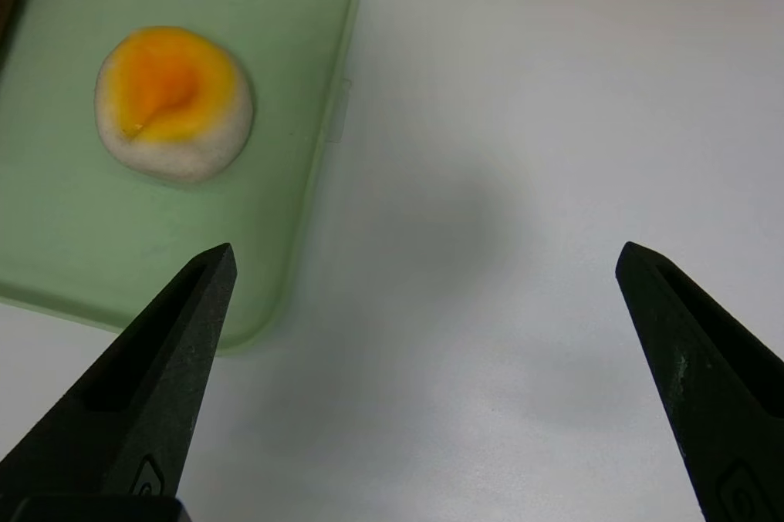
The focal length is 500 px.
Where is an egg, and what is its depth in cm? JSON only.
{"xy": [173, 91], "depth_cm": 20.8}
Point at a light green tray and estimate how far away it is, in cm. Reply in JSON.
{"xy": [25, 222], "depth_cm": 24.5}
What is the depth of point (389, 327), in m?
0.23
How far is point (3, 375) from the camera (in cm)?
24.6
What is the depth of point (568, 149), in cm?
22.9
